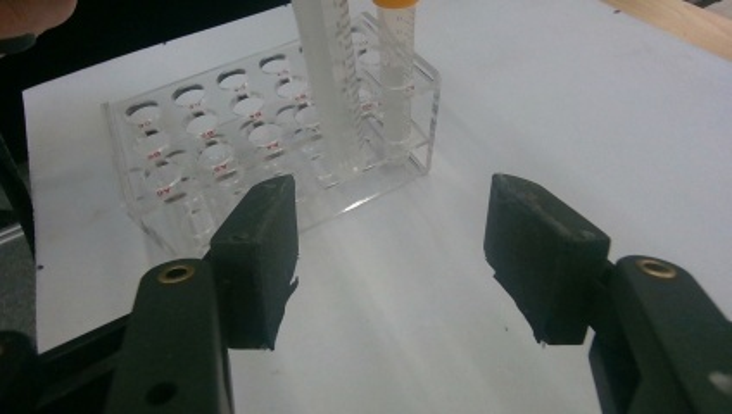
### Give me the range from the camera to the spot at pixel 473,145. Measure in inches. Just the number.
10

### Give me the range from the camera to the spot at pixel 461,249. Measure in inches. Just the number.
8

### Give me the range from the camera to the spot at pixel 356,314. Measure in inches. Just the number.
8

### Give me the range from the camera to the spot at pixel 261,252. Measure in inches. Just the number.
3

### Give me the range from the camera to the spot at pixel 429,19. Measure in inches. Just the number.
14

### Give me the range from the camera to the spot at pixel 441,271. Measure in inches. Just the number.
8

